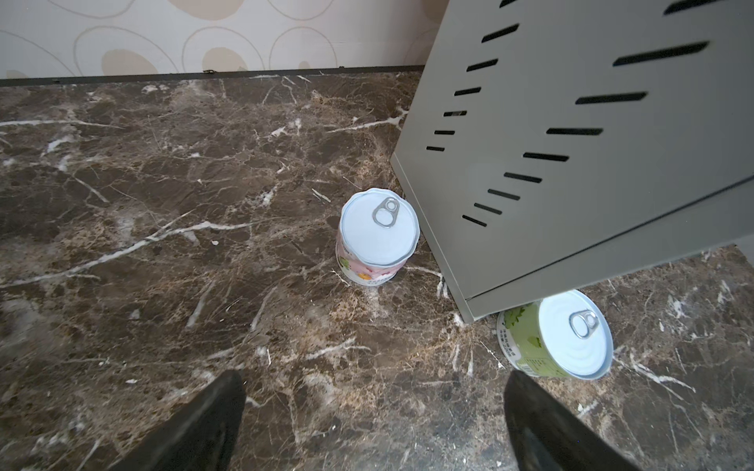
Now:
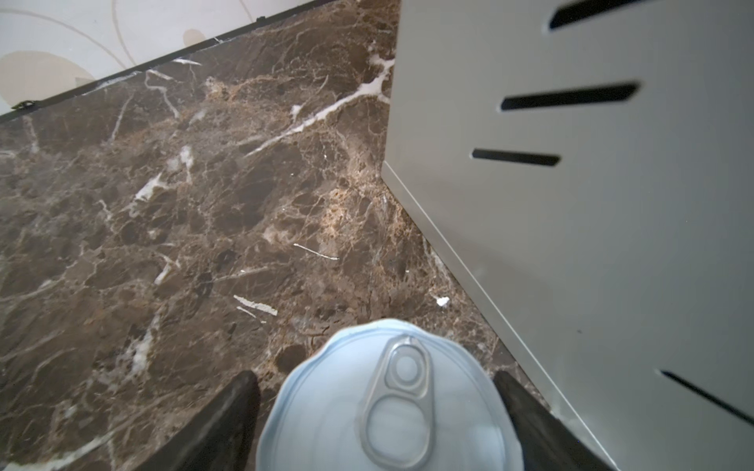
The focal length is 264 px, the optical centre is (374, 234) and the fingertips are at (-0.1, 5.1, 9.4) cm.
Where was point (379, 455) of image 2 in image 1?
[377, 221]
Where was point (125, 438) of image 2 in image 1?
[257, 227]
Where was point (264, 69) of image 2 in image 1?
[342, 95]
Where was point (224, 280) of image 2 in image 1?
[308, 181]
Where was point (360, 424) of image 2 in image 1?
[373, 213]
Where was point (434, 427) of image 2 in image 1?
[395, 218]
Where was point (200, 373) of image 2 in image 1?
[292, 213]
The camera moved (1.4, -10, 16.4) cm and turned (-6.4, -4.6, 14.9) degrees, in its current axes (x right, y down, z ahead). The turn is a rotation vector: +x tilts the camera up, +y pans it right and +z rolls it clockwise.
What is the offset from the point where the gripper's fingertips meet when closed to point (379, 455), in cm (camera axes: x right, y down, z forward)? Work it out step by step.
In image 1: (377, 221)
Lens distortion: small
With the camera's turn undone = (377, 221) rotated by (6.4, 4.6, -14.9) degrees = (391, 188)
Parallax in y = 188 - 455 = -267 px
Pixels from centre = 188 - 234 = -46 px
Depth = (focal length · move down - pixels from centre · move ahead) / parallax = (264 · (-10) - (-46) · 16.4) / (-267) = (-2640 - (-754.4)) / (-267) = -1885.6 / (-267) = 7.1 cm
Right of the camera ≈ 0.1 cm
Down from the camera ≈ 5.5 cm
Offset = (right, down, depth) - fingertips = (0.1, 5.5, 7.1) - (-0.1, 5.1, 9.4) = (0.2, 0.4, -2.3) cm
Between the fingers? yes
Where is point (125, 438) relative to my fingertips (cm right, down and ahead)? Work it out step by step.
In image 1: (257, 227)
Lens distortion: small
With the camera's turn undone = (257, 227) rotated by (6.4, 4.6, -14.9) degrees = (279, 225)
Parallax in y = 225 - 438 = -213 px
Pixels from centre = 225 - 234 = -9 px
Depth = (focal length · move down - pixels from centre · move ahead) / parallax = (264 · (-10) - (-9) · 16.4) / (-213) = (-2640 - (-147.6)) / (-213) = -2492.4 / (-213) = 11.7 cm
Right of the camera ≈ -11.1 cm
Down from the camera ≈ 8.5 cm
Offset = (right, down, depth) - fingertips = (-11.1, 8.5, 11.7) - (-0.1, 5.1, 9.4) = (-11.0, 3.4, 2.3) cm
Between the fingers? no
